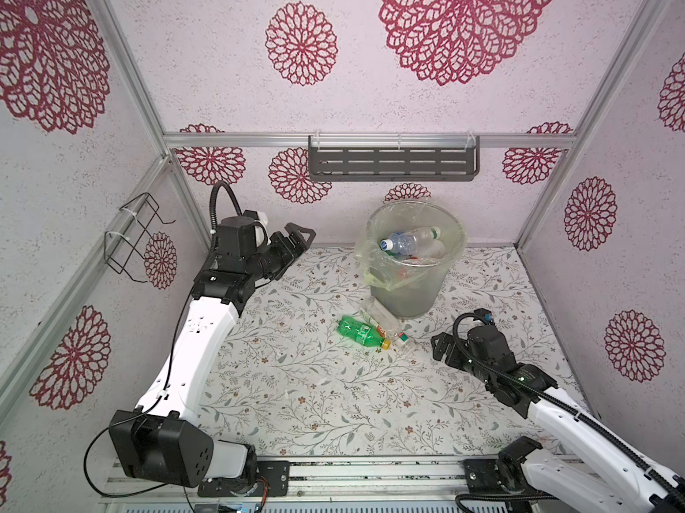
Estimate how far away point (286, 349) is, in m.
0.968
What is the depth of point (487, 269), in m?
1.171
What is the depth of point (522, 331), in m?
1.008
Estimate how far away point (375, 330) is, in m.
0.963
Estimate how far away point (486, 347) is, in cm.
61.5
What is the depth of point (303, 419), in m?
0.840
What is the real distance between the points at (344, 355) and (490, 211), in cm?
72.2
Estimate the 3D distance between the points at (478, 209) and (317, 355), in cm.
75.3
